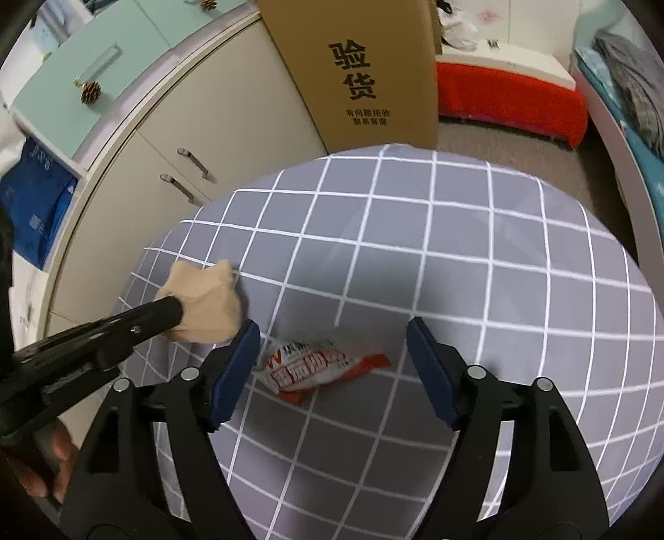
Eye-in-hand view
Estimate how far the spot at pixel x=409, y=217 lies from the spot at pixel x=446, y=283 in the physical scene. Answer in m.
0.045

Say how far the spot at pixel x=442, y=164 is from the spot at pixel x=280, y=141. Answer in m.
0.733

How far away from the viewer does the spot at pixel x=442, y=164 sit, in m?
0.152

Depth check: is the spot at pixel x=372, y=203 in front of the spot at pixel x=280, y=141 from the camera's point of view?
yes

How far does the camera sit from the spot at pixel x=311, y=44, in m?
0.550

